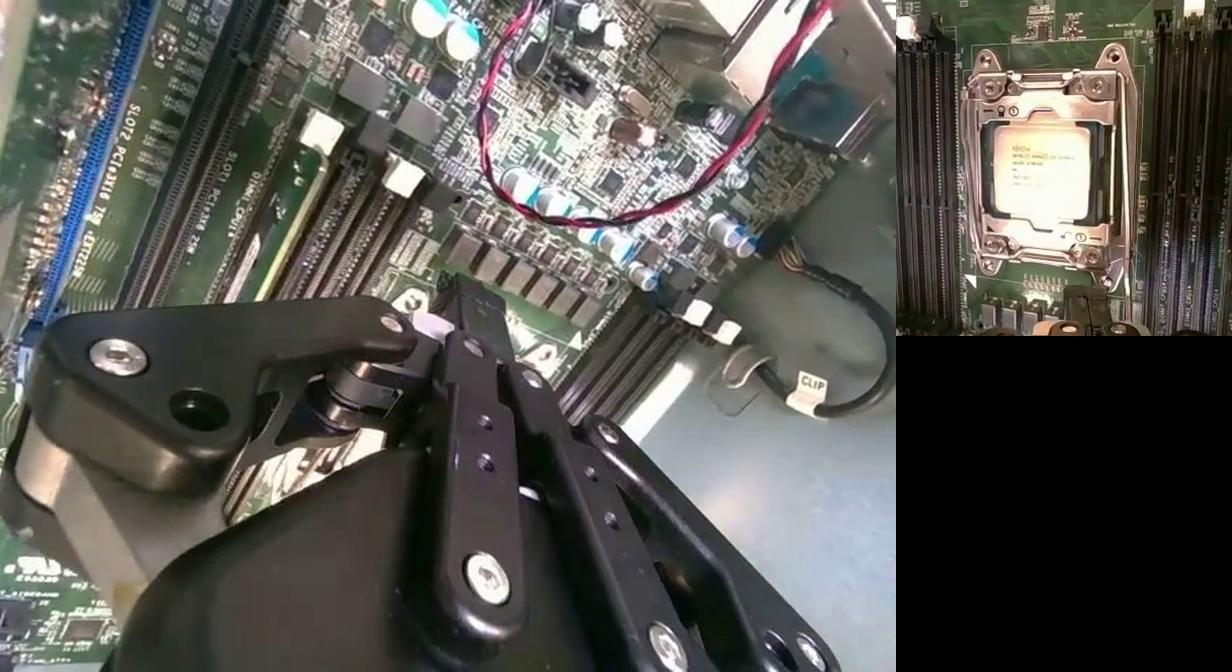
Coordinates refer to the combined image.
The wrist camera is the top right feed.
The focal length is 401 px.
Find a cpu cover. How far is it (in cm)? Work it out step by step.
Pixel: (974, 174)
Edges: (966, 178), (1137, 178)
Apparent span = 1137 − 966 = 171 px
Actual span ≈ 7.6 cm
Depth = focal length × actual span ÷ apparent span = 401 × 7.6 ÷ 171 = 17.8 cm
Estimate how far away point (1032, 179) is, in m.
0.168
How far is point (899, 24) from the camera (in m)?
0.165
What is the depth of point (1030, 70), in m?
0.169
